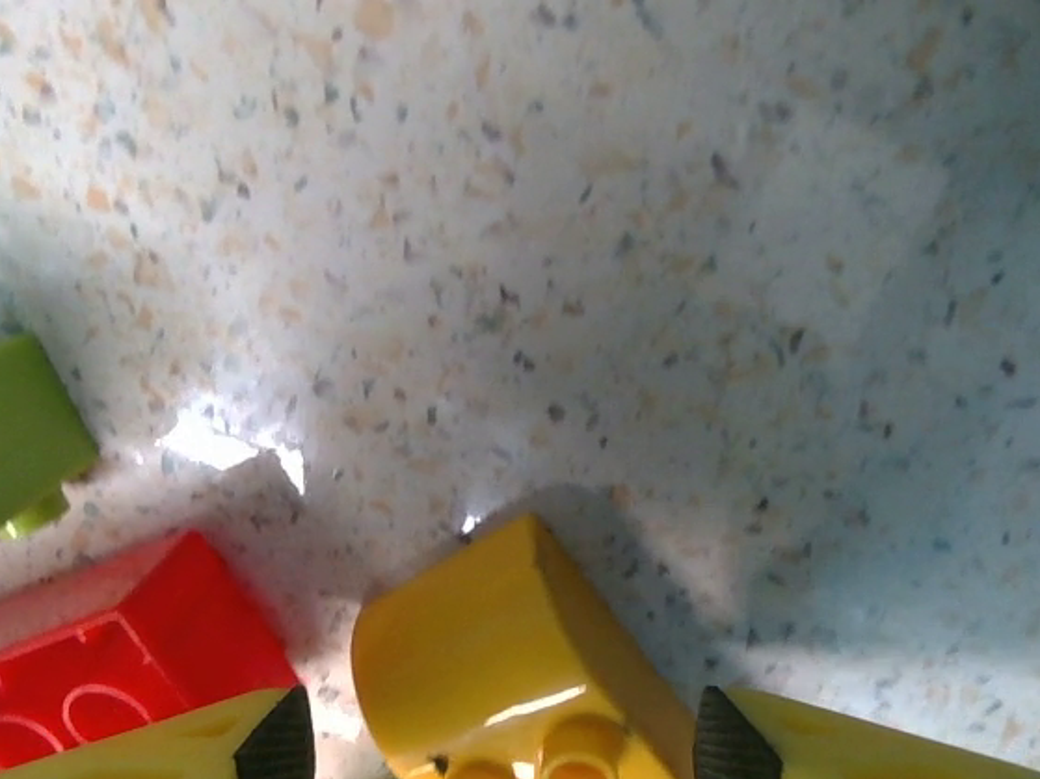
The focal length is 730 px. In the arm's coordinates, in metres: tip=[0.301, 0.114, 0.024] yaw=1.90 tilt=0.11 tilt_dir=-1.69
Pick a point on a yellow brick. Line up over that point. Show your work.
Yellow brick: pixel (518, 698)
Spot straight below the gripper: (502, 723)
Error right in the picture: about 0.003 m
Error up in the picture: about 0.009 m
Picture right, in the arm's axes = (cos(yaw), sin(yaw)) = (cos(1.90), sin(1.90)) = (-0.323, 0.946)
Picture up, in the arm's axes = (-sin(yaw), cos(yaw)) = (-0.946, -0.323)
Move = error right * picture right + error up * picture up = 0.003 * (-0.323, 0.946) + 0.009 * (-0.946, -0.323) = (-0.009, 0.000) m
Goal = tip + move = (0.301, 0.114) + (-0.009, 0.000) = (0.292, 0.114) m
Length of the move = sqrt((-0.009)^2 + 0.000^2) = 0.009 m
Lined up before the move (within 0.02 m)? 0.009 < 0.02, so yes
